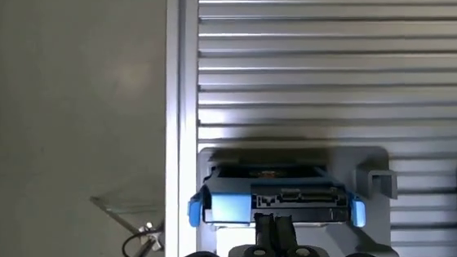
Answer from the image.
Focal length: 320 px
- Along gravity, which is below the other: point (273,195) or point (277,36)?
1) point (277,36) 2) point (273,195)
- 1
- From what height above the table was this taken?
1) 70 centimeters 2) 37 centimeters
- 2
